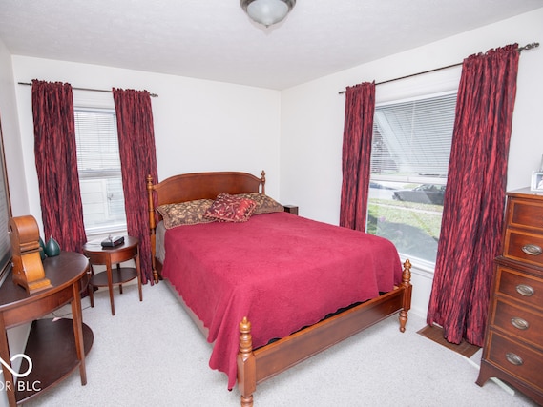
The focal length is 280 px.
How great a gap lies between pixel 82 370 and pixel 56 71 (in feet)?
9.61

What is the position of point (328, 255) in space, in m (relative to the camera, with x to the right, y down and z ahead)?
(0.44, 0.41, 2.21)

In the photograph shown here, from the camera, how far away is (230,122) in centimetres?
413

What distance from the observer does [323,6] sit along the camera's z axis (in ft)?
6.50

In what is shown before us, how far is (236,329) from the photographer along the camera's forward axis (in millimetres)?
1697

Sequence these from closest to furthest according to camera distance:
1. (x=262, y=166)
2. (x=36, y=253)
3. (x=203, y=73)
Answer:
(x=36, y=253) < (x=203, y=73) < (x=262, y=166)

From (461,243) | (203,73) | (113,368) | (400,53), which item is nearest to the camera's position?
(113,368)

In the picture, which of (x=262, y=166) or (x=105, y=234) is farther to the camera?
(x=262, y=166)

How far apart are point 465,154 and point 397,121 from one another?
883 millimetres

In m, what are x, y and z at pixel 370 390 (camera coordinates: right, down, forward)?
(0.67, 1.27, 1.96)

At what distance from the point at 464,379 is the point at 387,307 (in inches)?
25.8

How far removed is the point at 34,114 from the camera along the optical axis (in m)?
2.73

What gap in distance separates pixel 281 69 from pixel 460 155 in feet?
6.97

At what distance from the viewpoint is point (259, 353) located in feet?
5.56

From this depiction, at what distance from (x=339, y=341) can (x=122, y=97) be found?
3.33 metres

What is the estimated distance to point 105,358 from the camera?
2.16 m

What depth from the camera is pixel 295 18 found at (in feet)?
7.05

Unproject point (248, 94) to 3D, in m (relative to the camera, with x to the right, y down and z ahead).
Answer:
(-0.35, -1.64, 4.25)

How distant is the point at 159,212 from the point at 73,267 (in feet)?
5.21

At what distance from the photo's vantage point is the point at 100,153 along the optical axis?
3.27m

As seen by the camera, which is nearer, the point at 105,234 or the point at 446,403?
the point at 446,403

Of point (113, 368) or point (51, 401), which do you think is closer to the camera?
point (51, 401)

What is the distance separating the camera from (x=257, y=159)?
4498 mm
